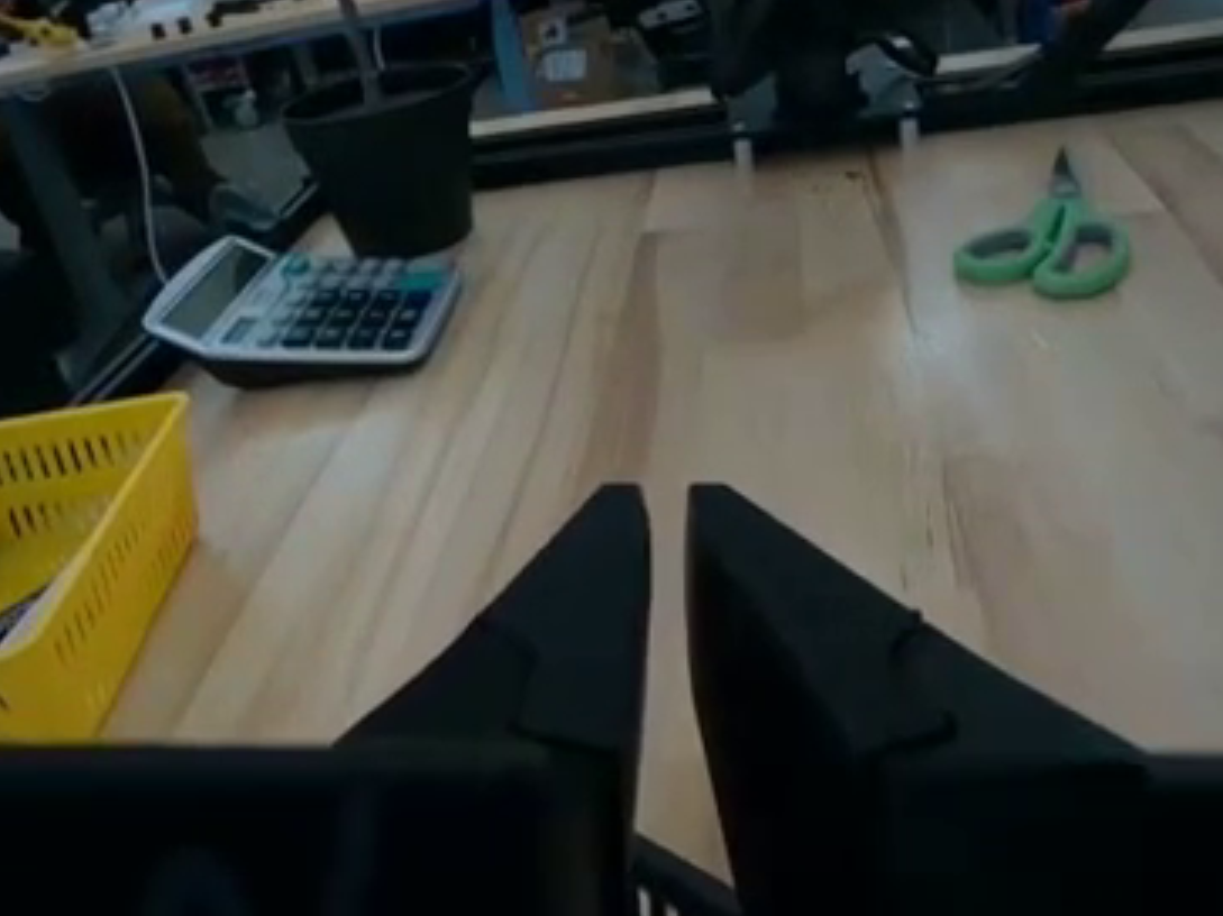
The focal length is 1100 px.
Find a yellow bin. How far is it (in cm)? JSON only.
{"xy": [62, 493], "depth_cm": 44.9}
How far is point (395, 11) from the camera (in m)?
2.263
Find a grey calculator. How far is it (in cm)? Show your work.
Position in the image: (288, 318)
Edge pixels: (152, 301), (439, 336)
Apparent span = √((439 - 152)² + (336 - 301)²) = 289 px
True span ≈ 15.4 cm
Distance from the camera = focal length · true span / apparent span = 1100 · 15.4 / 289 = 58.6 cm
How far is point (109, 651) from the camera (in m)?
0.360
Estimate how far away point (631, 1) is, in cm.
60.4
